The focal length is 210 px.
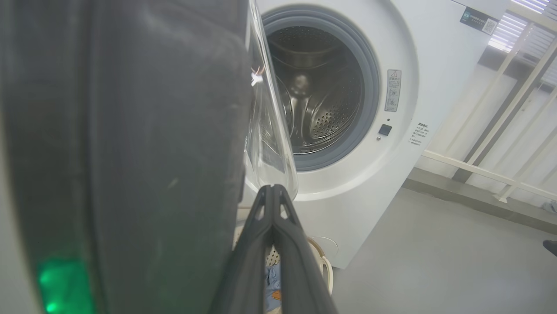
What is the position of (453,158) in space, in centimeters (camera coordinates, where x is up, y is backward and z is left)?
(6.4, -140.0, -116.9)

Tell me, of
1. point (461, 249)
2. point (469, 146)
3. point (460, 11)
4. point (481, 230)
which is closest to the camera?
point (460, 11)

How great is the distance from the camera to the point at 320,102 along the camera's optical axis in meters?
0.791

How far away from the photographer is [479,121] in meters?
1.285

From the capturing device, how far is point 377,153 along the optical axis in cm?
49.9

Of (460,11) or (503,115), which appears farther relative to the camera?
(503,115)

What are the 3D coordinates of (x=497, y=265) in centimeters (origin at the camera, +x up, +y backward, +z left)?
(-44.5, -92.9, -100.5)

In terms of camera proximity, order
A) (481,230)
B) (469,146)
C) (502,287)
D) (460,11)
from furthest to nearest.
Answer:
(469,146), (481,230), (502,287), (460,11)

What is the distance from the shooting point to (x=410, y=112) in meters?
0.443

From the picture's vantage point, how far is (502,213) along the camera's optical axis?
4.368ft

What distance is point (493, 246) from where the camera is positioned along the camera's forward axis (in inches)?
41.48

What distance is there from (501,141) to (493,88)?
13.98 inches

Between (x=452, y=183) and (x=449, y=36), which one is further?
(x=452, y=183)

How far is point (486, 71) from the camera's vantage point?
1163 millimetres

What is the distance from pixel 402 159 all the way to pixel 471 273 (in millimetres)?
770

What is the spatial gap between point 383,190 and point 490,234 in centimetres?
116.7

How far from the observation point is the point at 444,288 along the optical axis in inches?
29.26

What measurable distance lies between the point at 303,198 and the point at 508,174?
1.687 meters

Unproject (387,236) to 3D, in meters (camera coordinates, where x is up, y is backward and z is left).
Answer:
(-0.293, -0.920, -0.474)

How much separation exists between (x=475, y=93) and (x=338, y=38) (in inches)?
53.10

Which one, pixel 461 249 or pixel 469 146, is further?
pixel 469 146

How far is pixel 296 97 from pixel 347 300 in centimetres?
68.4

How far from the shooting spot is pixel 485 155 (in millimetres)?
1366
